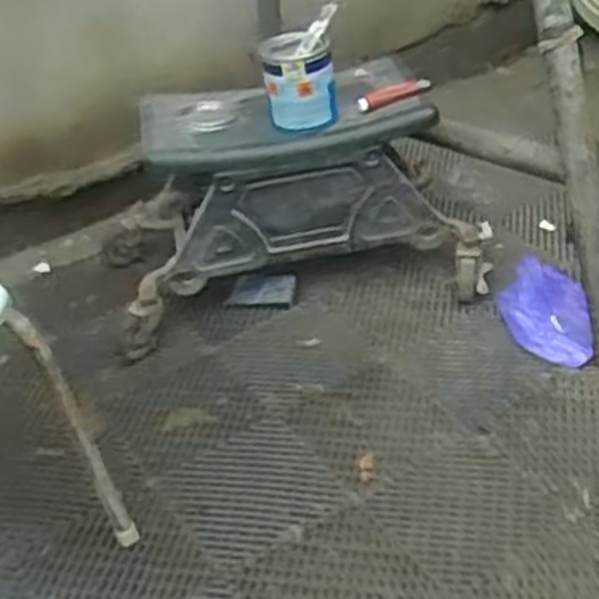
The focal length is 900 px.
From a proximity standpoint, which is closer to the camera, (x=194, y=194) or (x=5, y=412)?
(x=5, y=412)

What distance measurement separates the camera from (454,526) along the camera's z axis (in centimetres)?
114.8

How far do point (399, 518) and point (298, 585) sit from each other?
157mm

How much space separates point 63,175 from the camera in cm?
189.3

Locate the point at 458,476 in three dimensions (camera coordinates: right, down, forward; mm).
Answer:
(214, 238, 1204)

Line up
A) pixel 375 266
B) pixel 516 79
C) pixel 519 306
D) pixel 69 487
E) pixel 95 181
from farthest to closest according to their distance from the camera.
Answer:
pixel 516 79 > pixel 95 181 > pixel 375 266 > pixel 519 306 > pixel 69 487

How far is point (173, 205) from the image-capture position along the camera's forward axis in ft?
5.244

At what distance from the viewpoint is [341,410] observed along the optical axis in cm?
134.0

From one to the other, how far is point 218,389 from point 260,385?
6.4 cm

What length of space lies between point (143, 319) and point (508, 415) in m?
0.578

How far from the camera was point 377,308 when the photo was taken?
1.510m

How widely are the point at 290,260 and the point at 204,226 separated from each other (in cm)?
15.5

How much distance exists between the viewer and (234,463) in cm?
128.1

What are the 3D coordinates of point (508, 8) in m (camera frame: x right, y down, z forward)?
(0.562, -0.782, 2.409)

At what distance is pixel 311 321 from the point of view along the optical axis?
151.1 centimetres

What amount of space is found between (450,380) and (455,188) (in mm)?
630

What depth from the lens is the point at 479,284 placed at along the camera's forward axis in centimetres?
149.9

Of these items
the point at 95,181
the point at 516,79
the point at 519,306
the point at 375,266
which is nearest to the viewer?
the point at 519,306

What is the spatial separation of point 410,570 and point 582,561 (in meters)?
0.208

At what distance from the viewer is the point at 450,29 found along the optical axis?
7.602 feet

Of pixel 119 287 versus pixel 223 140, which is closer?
pixel 223 140

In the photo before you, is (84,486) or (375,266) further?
(375,266)

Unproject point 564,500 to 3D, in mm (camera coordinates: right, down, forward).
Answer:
(344, 261, 1154)
